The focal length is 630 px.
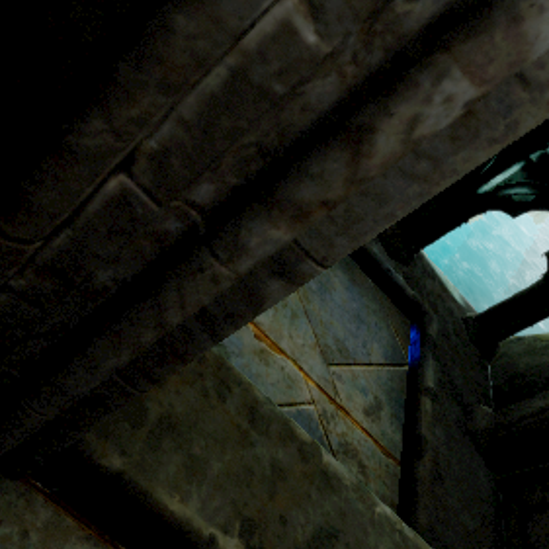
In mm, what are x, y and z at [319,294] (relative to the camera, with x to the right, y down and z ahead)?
(242, 107, 3366)

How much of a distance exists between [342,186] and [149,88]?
23 cm

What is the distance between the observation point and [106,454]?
1.55m

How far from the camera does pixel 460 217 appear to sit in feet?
12.9

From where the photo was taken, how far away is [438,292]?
4.32 metres

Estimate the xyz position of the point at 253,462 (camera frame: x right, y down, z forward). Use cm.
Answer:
(-7, 58, 190)

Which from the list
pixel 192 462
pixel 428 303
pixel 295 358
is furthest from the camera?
pixel 428 303

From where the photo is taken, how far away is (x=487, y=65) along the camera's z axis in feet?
1.96

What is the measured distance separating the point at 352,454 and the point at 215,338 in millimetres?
1919

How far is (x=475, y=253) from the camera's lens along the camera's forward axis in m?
35.1

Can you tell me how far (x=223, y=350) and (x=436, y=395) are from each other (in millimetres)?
1481

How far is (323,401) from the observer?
287cm

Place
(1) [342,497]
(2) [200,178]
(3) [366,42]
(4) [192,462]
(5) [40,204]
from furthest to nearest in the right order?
(1) [342,497] > (4) [192,462] > (2) [200,178] > (5) [40,204] > (3) [366,42]

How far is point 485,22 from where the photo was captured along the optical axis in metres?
0.58

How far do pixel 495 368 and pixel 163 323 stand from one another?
409 centimetres

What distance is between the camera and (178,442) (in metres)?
1.73

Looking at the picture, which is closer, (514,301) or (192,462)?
(192,462)

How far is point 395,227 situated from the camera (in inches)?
160

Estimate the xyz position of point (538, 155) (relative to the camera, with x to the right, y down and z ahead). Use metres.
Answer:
(1.50, -0.68, 3.59)

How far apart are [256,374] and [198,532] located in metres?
1.04

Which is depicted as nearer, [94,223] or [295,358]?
[94,223]

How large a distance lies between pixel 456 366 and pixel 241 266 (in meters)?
3.35
